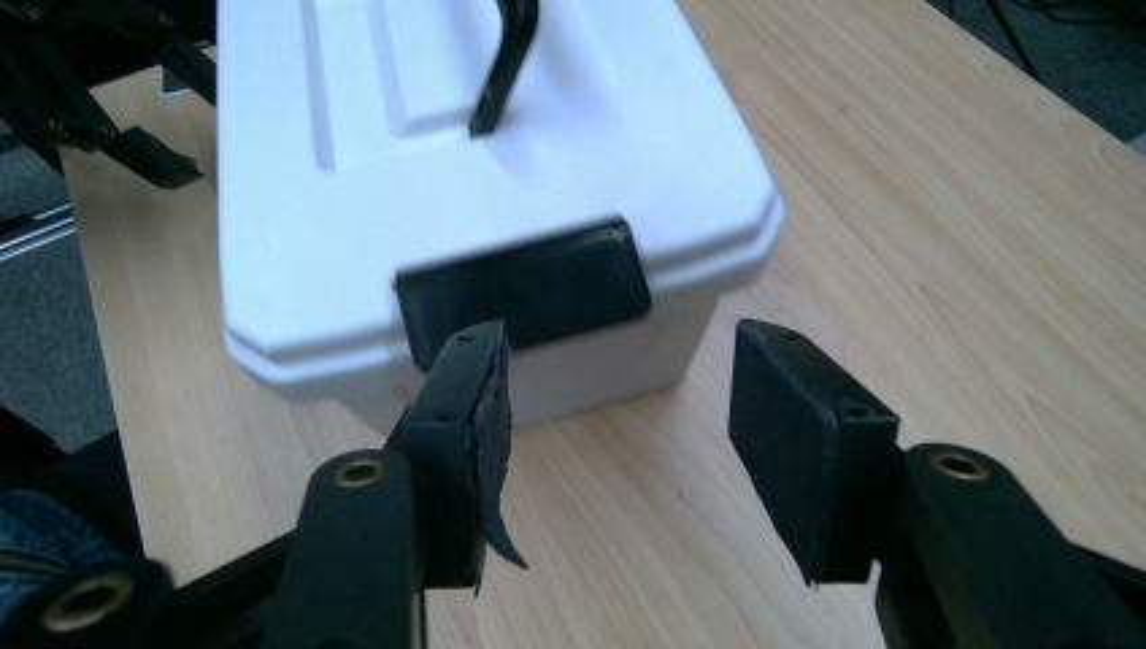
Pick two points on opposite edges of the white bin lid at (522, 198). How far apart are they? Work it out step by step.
Real span ≈ 17.9 cm
Edge pixels: (220, 198), (777, 198)
Span in pixels = 777 - 220 = 557 px
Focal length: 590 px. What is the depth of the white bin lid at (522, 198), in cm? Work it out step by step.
Distance = focal length × real span / span in pixels = 590 × 17.9 / 557 = 19.0 cm
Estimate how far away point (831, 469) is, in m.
0.071
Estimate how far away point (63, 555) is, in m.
0.331
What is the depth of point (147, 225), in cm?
36.9
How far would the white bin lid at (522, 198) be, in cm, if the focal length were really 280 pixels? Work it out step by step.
Distance = focal length × real span / span in pixels = 280 × 17.9 / 557 = 9.0 cm
